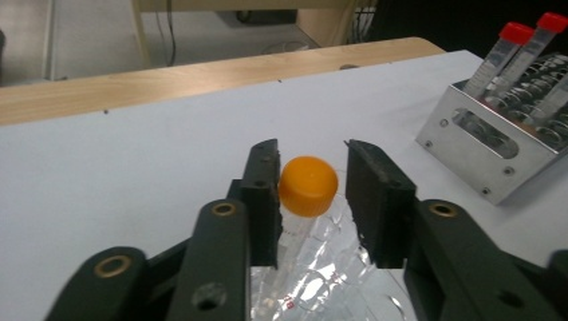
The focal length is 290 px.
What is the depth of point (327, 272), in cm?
20.1
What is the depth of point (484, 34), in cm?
103.0
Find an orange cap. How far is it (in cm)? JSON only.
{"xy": [308, 179], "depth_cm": 8.9}
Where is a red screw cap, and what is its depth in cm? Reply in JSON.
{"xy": [517, 32], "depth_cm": 23.4}
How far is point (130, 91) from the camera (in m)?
0.350
